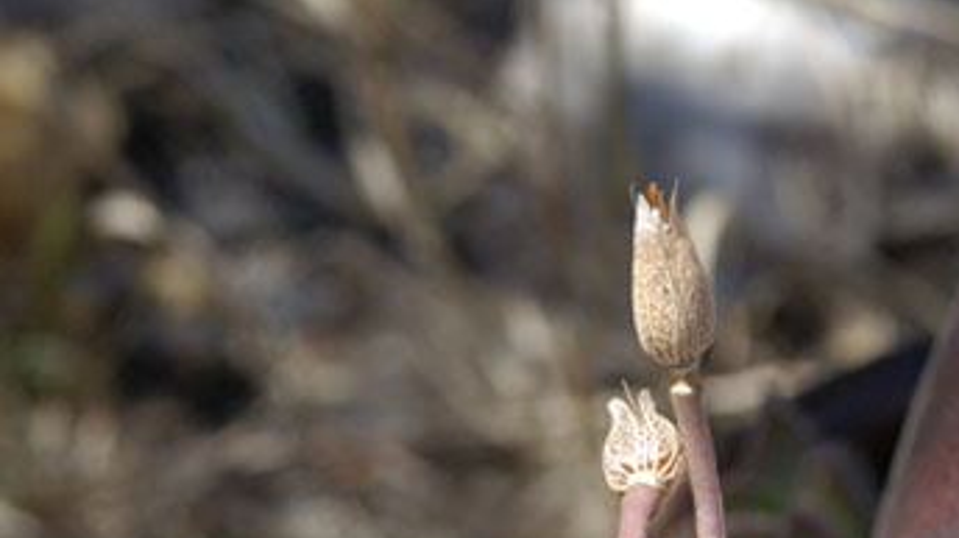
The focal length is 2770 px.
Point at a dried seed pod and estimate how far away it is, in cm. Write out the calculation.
Position in the image: (670, 285)
Opposite edges: (650, 185), (684, 369)
Span in the image = √((684 - 650)² + (369 - 185)²) = 187 px
Actual span ≈ 1.2 cm
Depth = focal length × actual span / span in the image = 2770 × 1.2 / 187 = 17.8 cm
